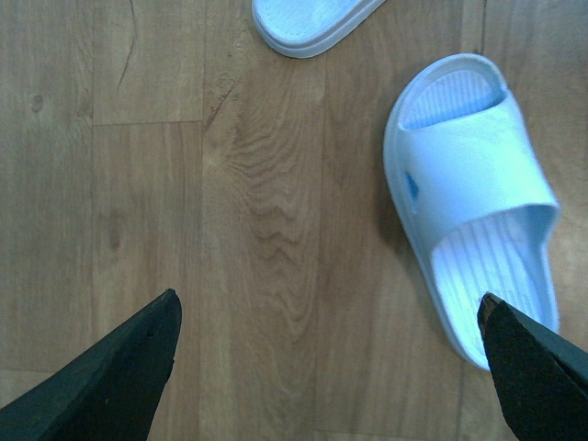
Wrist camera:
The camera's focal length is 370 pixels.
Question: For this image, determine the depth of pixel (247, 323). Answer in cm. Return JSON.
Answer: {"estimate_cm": 32.7}

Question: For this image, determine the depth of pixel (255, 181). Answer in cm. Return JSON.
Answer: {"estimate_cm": 32.0}

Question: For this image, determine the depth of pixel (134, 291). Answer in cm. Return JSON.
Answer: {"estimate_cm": 34.2}

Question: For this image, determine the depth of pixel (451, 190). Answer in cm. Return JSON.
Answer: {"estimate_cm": 24.7}

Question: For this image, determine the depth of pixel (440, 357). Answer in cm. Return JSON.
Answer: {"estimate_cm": 30.2}

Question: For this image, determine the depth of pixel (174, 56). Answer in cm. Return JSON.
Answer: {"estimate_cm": 32.6}

